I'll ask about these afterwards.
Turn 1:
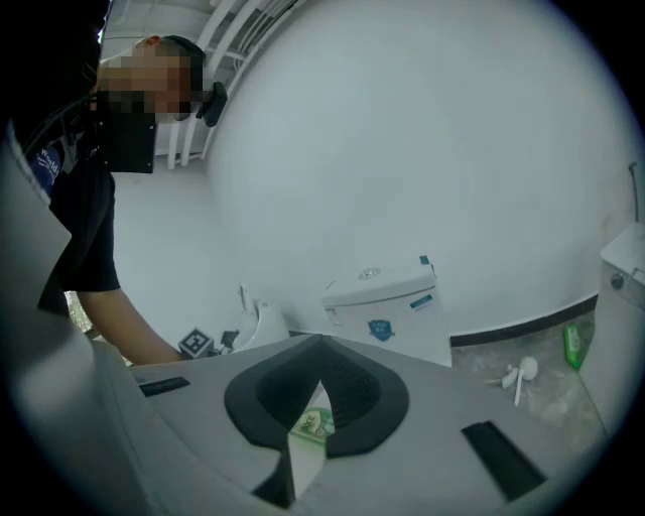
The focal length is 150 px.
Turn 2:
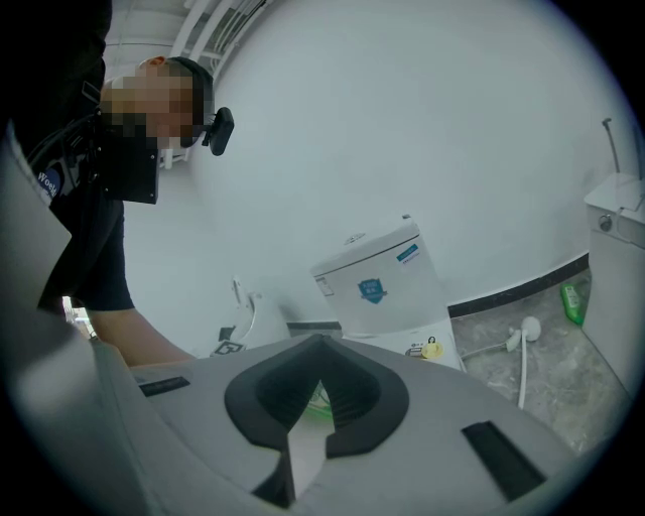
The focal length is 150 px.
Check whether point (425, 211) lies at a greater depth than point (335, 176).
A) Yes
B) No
B) No
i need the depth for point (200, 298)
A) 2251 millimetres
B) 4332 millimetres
A) 2251 millimetres
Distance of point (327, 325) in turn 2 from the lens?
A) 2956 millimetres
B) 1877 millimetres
B) 1877 millimetres
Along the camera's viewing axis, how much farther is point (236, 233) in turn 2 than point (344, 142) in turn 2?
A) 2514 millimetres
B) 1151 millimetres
B) 1151 millimetres
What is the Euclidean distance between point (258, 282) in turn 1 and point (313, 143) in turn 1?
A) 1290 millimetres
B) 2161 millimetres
B) 2161 millimetres
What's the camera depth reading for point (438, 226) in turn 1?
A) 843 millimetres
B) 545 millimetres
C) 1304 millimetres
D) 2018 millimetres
A) 843 millimetres
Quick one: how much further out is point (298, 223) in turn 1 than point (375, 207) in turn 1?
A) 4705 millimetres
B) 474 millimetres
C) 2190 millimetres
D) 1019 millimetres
B) 474 millimetres
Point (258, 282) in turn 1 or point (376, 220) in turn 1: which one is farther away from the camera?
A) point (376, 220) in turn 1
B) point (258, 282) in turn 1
B) point (258, 282) in turn 1
